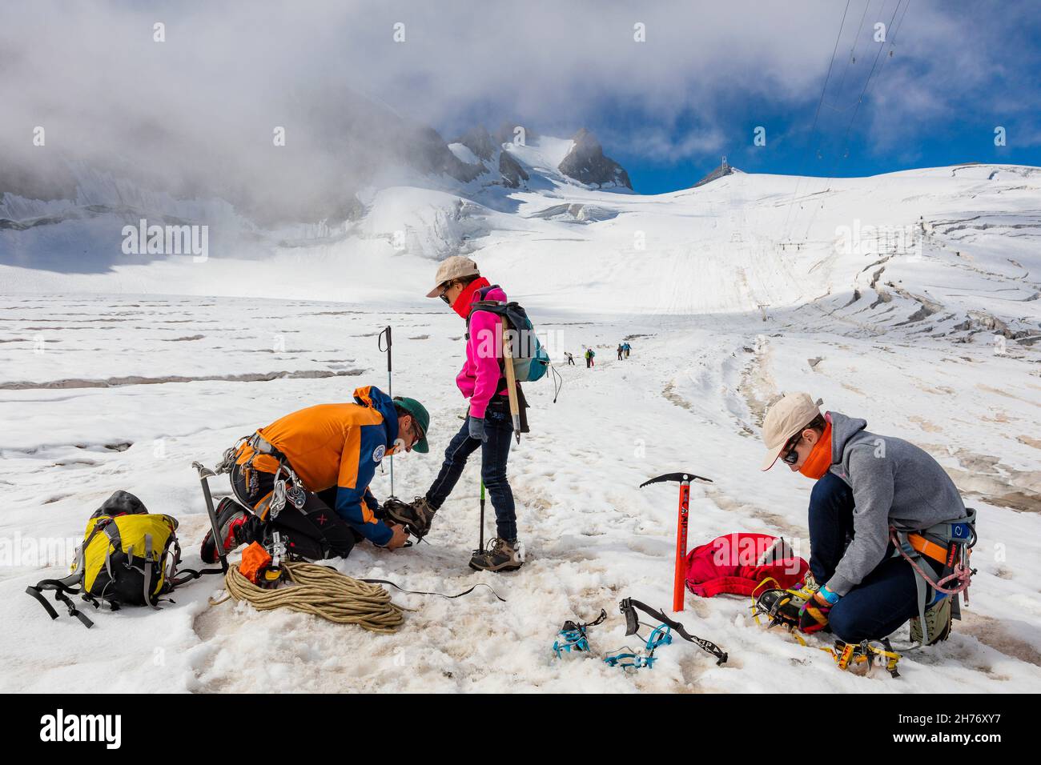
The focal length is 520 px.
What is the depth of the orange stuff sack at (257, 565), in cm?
371.9
